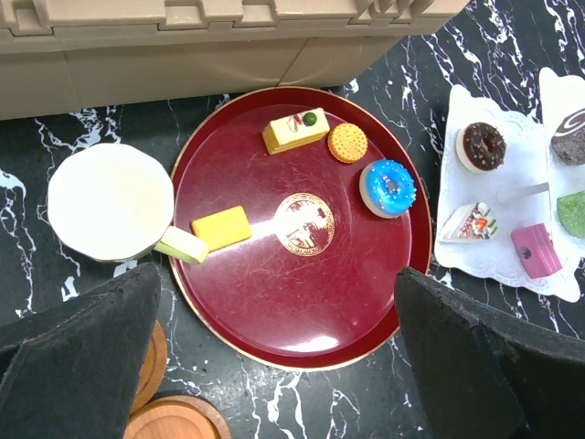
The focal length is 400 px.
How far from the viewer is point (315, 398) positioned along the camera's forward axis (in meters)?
0.412

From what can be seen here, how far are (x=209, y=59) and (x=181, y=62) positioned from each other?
24 mm

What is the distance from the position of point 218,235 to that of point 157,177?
12.0 centimetres

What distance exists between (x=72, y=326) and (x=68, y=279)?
0.305m

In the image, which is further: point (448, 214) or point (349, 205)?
point (448, 214)

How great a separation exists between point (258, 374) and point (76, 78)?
0.314m

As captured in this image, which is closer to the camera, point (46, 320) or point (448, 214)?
point (46, 320)

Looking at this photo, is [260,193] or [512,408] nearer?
[512,408]

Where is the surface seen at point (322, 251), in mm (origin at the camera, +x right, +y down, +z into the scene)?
(32, 35, 439)

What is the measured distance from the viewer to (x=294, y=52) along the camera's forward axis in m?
0.364

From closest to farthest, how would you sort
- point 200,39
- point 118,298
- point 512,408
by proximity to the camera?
point 512,408
point 118,298
point 200,39

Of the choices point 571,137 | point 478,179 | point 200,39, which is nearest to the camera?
point 200,39

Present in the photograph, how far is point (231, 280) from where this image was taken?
398mm

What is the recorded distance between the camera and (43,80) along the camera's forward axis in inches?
11.71

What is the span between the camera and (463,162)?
519 mm

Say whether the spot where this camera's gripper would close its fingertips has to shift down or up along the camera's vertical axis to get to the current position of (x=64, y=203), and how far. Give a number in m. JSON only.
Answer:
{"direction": "up", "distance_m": 0.030}

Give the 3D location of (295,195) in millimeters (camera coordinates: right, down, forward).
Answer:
(3, -27, 439)

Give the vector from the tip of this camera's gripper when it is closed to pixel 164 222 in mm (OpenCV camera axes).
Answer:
(-84, -17, 130)

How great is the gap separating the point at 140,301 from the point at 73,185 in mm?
173

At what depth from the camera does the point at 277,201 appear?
1.412 ft

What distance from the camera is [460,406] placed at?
0.315 feet

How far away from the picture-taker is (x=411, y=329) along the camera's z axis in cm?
13.1

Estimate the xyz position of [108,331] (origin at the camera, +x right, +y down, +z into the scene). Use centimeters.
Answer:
(-4.9, 3.0, 10.4)

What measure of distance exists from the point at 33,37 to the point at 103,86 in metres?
0.121

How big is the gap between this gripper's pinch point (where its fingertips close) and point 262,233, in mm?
270

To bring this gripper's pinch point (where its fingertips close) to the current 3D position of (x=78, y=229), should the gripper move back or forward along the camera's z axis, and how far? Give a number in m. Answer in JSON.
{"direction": "forward", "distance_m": 0.108}

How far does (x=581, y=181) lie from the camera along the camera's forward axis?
395 millimetres
